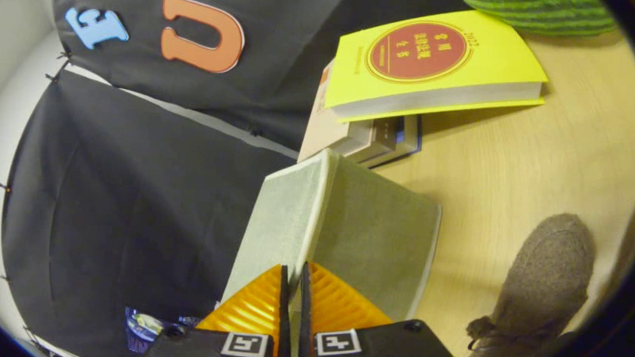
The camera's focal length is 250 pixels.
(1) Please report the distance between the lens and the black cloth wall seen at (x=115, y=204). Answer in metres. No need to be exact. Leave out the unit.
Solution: 0.80
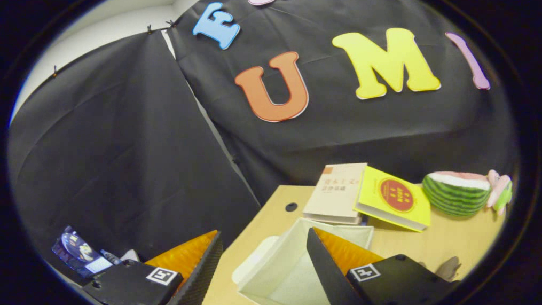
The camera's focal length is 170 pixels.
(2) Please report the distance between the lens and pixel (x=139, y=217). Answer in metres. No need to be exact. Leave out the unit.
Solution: 0.63
